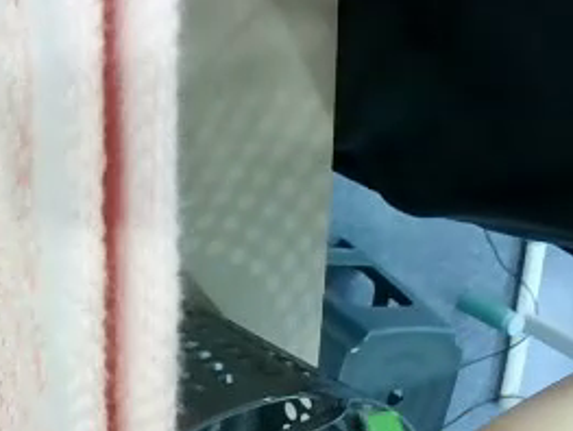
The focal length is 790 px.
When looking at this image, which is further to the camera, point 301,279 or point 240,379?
point 301,279

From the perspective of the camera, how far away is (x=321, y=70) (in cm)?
58.1

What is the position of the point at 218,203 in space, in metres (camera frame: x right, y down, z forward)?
(-0.048, -0.009, 0.568)

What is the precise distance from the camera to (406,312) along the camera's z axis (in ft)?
4.53

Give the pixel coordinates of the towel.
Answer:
[40,138]

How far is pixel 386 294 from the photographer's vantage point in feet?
5.04

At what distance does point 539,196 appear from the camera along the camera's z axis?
0.49 m

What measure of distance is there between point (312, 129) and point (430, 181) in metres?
0.10

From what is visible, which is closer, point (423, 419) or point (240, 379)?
point (240, 379)

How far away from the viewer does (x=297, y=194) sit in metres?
0.60

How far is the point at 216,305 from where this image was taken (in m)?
0.59

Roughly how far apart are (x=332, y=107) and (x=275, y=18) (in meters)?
0.08

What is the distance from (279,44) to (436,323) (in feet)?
2.99

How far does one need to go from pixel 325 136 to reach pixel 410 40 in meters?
0.10

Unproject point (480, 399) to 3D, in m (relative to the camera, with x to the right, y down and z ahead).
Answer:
(0.541, 0.491, 2.080)

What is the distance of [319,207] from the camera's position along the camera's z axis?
610 mm

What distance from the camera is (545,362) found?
2.17 m
